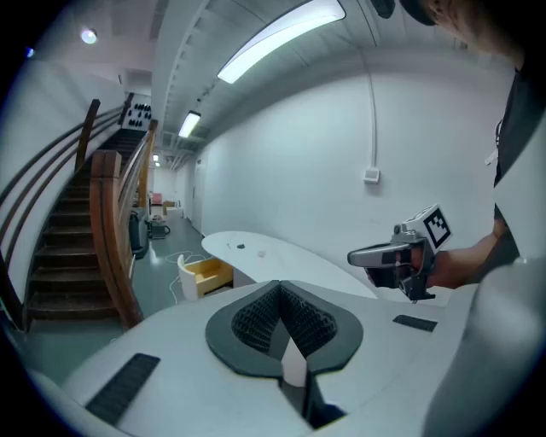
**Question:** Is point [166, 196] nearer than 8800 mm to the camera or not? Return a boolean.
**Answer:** true

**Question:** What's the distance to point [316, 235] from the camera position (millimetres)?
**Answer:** 938 mm

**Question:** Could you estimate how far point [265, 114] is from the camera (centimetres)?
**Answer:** 129.0 cm

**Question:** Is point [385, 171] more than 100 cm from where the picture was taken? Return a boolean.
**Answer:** false

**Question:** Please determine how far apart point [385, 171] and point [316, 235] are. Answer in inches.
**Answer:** 24.9 in

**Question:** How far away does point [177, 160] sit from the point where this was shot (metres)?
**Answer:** 4.251 m

